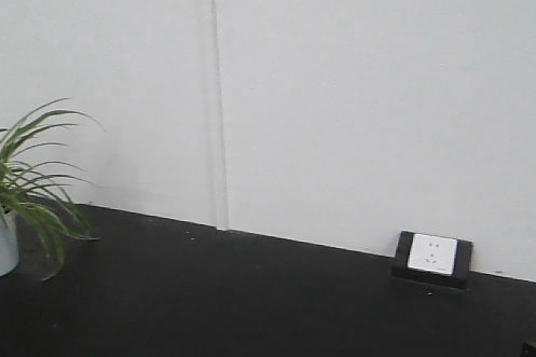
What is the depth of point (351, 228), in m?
1.18
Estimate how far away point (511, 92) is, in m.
0.97
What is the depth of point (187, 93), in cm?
120.2
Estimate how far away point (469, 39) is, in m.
0.96
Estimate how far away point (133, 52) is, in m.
1.21
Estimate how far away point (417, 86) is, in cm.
101.9
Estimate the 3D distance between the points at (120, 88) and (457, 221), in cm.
83.6
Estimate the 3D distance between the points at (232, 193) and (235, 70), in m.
0.28
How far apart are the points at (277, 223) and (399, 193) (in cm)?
29.9
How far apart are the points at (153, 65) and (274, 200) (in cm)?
41.0
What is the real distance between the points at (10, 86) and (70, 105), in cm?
18.4
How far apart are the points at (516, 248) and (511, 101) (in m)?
0.29
